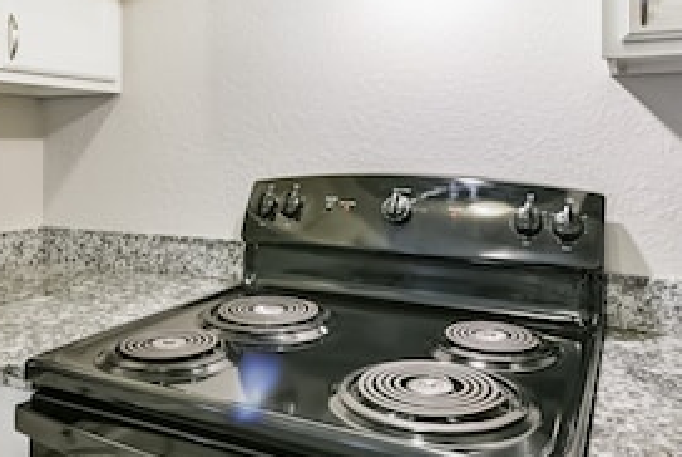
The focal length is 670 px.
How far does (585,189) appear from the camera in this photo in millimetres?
1354

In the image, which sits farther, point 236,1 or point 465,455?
point 236,1

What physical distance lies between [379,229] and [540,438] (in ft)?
2.13

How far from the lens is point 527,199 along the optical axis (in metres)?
1.33

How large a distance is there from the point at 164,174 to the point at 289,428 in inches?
42.4

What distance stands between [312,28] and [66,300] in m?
0.84

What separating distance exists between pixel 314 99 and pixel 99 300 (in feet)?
2.21

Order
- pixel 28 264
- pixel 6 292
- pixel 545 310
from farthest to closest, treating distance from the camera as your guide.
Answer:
1. pixel 28 264
2. pixel 6 292
3. pixel 545 310

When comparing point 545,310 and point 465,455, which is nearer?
point 465,455

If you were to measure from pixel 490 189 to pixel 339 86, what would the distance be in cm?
44

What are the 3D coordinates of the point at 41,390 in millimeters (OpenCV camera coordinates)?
(-472, 245, 1089)

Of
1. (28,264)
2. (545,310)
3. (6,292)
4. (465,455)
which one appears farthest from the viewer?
(28,264)

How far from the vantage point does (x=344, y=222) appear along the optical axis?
149cm

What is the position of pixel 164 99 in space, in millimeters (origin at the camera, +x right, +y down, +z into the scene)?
(-480, -356, 1761)

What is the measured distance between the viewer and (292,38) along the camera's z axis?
5.22ft

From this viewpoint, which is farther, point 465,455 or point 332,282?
point 332,282

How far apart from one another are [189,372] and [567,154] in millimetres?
842

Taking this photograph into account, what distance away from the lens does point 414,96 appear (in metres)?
1.49

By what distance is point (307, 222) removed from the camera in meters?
1.53

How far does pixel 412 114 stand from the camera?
1.50 meters

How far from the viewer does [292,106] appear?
162cm

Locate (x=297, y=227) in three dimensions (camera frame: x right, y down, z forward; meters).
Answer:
(-0.10, -0.01, 1.54)

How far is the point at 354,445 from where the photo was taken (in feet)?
2.74
